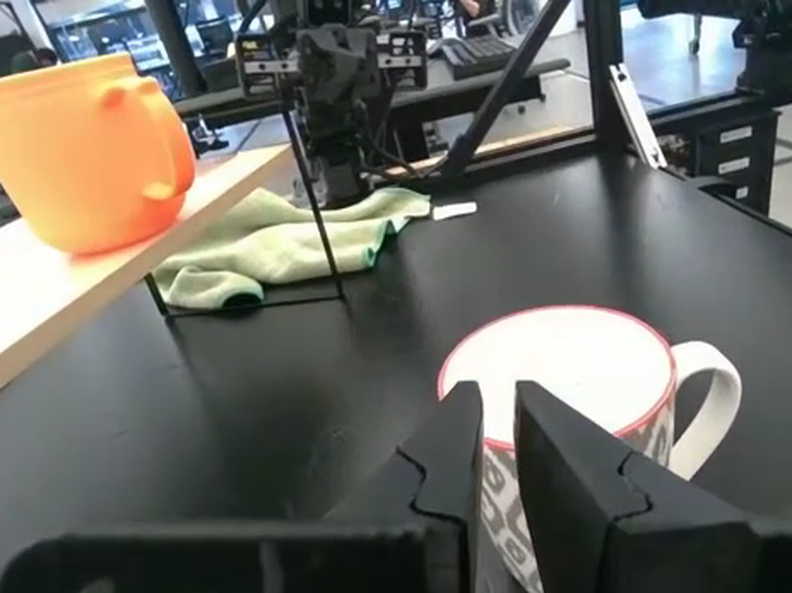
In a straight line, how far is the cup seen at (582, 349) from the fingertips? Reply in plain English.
10.0 cm, roughly.
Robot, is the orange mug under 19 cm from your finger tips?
no
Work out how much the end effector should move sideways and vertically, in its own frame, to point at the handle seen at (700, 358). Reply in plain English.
It's 8.2 cm right and 2.9 cm down in the gripper's frame.
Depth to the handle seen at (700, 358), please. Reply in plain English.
It's 20.3 cm away.
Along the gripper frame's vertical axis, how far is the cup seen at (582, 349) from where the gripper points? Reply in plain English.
The up/down offset of the cup seen at (582, 349) from the tool axis, in the gripper's frame, is 2.6 cm down.
